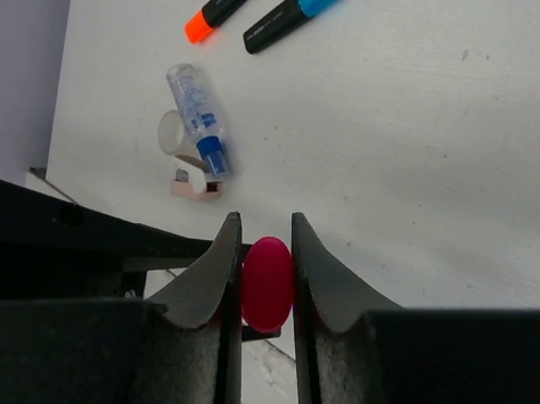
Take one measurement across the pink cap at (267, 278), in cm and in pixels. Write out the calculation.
Physical size ≈ 2.6 cm
Edges: (267, 237), (267, 332)
Size in the image = 332 − 237 = 95 px
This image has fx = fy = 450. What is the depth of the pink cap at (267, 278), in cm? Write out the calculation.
Depth = focal length × physical size ÷ size in the image = 450 × 2.6 ÷ 95 = 12.3 cm
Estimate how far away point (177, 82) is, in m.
0.45
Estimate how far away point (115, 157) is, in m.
0.59
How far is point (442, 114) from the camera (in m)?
0.30
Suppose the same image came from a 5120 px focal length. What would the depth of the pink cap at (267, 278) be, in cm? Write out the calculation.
Depth = focal length × physical size ÷ size in the image = 5120 × 2.6 ÷ 95 = 140.1 cm
